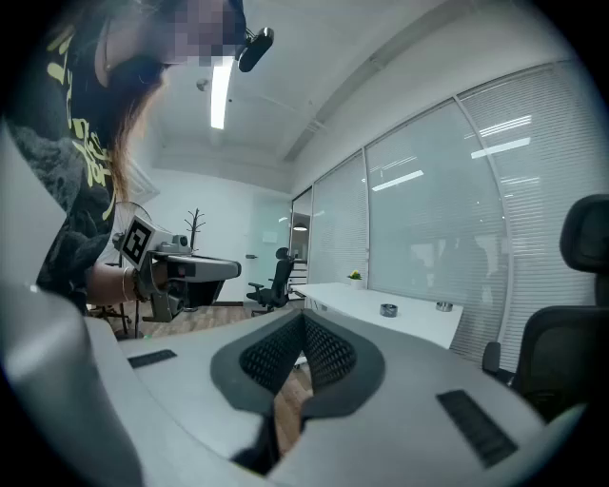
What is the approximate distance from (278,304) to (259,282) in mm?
942

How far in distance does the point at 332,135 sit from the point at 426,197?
1806mm

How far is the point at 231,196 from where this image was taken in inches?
100.07

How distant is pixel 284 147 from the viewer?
2688mm

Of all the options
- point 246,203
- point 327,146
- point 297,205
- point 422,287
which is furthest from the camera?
point 297,205

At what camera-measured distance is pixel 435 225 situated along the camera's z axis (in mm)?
782

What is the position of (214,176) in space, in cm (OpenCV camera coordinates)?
(-179.4, -125.0, 241.5)

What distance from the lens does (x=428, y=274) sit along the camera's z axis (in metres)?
0.792

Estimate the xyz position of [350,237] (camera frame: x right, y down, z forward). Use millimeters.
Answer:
(488, -25, 1503)

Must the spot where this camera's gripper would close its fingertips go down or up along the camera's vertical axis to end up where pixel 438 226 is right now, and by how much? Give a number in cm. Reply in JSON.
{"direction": "up", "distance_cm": 14.0}

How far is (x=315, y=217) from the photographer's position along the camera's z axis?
2.178 metres

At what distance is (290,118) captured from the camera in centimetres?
214.5

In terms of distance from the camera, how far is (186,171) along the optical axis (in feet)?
7.086

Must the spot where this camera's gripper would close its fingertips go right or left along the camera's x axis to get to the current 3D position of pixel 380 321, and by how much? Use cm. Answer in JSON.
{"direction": "right", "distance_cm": 34.2}

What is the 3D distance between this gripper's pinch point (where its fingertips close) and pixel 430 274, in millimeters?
1108

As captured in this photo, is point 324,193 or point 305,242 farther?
point 305,242

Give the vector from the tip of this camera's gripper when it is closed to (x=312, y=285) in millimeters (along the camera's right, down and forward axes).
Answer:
(74, 385, 1209)

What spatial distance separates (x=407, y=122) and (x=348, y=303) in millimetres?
1619

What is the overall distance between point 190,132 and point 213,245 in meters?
2.441

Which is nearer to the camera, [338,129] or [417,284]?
[417,284]

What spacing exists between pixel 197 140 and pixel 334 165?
9.694 ft

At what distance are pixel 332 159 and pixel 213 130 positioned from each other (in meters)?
2.241

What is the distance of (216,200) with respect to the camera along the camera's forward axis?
240.2 cm

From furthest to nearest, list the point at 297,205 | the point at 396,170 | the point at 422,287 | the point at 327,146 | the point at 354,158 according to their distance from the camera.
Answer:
the point at 297,205, the point at 327,146, the point at 354,158, the point at 396,170, the point at 422,287

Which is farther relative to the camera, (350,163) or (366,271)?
(350,163)

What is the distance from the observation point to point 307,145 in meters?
2.688

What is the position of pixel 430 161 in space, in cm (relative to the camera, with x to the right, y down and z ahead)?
(94.4, -59.3, 79.2)
